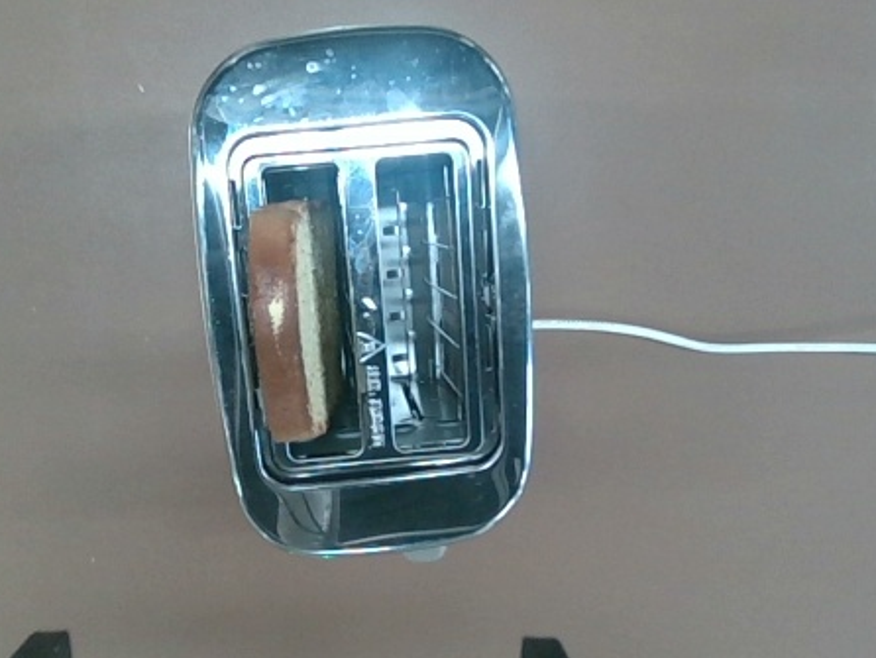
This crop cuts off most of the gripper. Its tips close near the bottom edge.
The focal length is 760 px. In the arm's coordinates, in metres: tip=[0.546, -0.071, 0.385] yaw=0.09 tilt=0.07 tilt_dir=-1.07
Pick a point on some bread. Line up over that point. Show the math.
Bread: pixel (295, 315)
Going straight down, the gripper lands at: (315, 444)
Gap right in the image ≈ -0.007 m
Gap up in the image ≈ 0.058 m
Image right, in the arm's axes = (cos(yaw), sin(yaw)) = (cos(0.09), sin(0.09)) = (0.996, 0.090)
Image up, in the arm's axes = (-sin(yaw), cos(yaw)) = (-0.090, 0.996)
Move = gap right · image right + gap up · image up = -0.007 · (0.996, 0.090) + 0.058 · (-0.090, 0.996) = (-0.012, 0.057) m
Goal = tip + move = (0.546, -0.071) + (-0.012, 0.057) = (0.534, -0.014) m
Length of the move = √((-0.012)² + 0.057²) = 0.058 m
Lined up already (within 0.02 m)? 0.058 ≥ 0.02, so no
